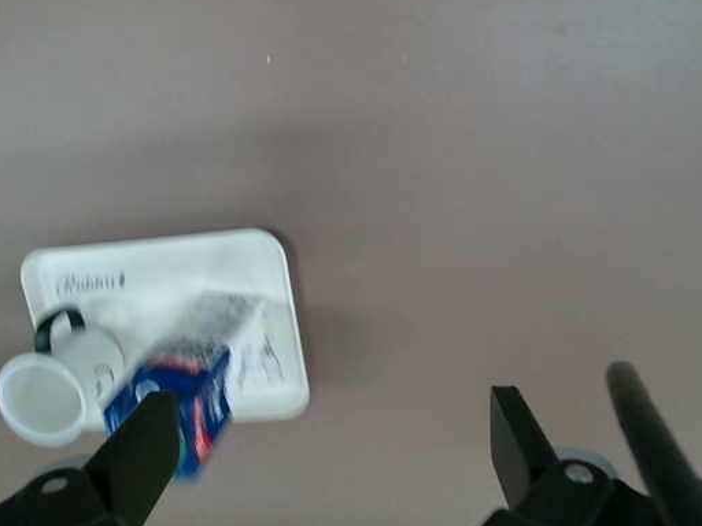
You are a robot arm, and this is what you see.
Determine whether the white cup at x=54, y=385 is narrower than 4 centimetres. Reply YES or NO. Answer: NO.
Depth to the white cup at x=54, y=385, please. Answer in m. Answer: 0.543 metres.
